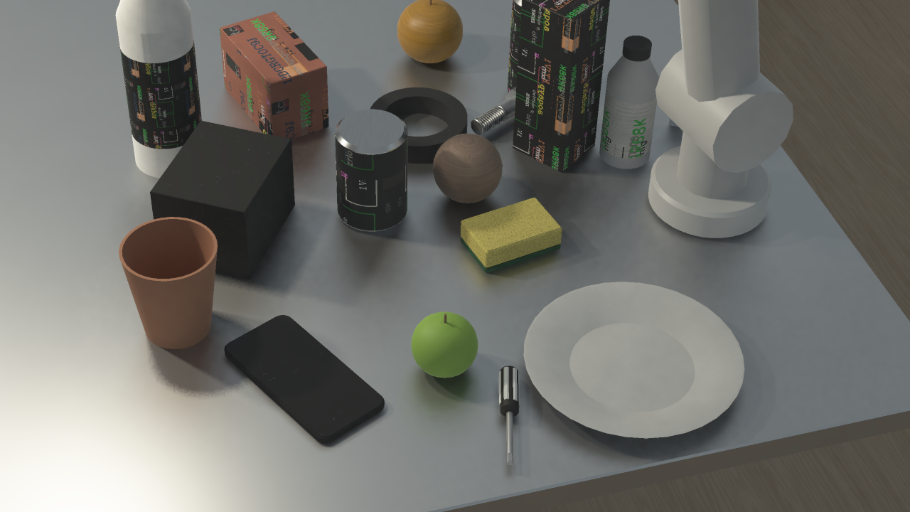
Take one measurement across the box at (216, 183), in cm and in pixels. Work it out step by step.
Real size ≈ 13.1 cm
Opposite edges: (174, 158), (283, 223)
Size in pixels = √((283 - 174)² + (223 - 158)²) = 127 px
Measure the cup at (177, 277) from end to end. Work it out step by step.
Real size ≈ 12.3 cm
Opposite edges: (157, 219), (199, 341)
Size in pixels = √((199 - 157)² + (341 - 219)²) = 129 px
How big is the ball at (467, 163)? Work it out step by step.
Real size ≈ 7.2 cm
Opposite edges: (467, 134), (467, 203)
Size in pixels = 203 - 134 = 69 px
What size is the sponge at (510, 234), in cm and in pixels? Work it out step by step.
Real size ≈ 9.6 cm
Opposite edges: (466, 249), (554, 220)
Size in pixels = √((554 - 466)² + (249 - 220)²) = 93 px
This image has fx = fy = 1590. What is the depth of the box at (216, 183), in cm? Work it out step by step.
Depth = focal length × real size / size in pixels = 1590 × 13.1 / 127 = 164.0 cm
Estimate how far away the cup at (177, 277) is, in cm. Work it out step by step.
Depth = focal length × real size / size in pixels = 1590 × 12.3 / 129 = 151.6 cm
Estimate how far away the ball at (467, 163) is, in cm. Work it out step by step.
Depth = focal length × real size / size in pixels = 1590 × 7.2 / 69 = 165.9 cm
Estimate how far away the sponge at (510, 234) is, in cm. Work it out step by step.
Depth = focal length × real size / size in pixels = 1590 × 9.6 / 93 = 164.1 cm
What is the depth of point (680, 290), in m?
1.61
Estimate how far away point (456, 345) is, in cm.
146.9
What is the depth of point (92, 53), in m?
1.89
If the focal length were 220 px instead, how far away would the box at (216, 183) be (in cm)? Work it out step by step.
Depth = focal length × real size / size in pixels = 220 × 13.1 / 127 = 22.7 cm
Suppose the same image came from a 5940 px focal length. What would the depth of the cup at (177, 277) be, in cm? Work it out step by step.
Depth = focal length × real size / size in pixels = 5940 × 12.3 / 129 = 566.4 cm
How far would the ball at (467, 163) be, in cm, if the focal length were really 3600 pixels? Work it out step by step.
Depth = focal length × real size / size in pixels = 3600 × 7.2 / 69 = 375.7 cm
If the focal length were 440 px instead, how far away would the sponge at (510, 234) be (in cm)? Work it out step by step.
Depth = focal length × real size / size in pixels = 440 × 9.6 / 93 = 45.4 cm
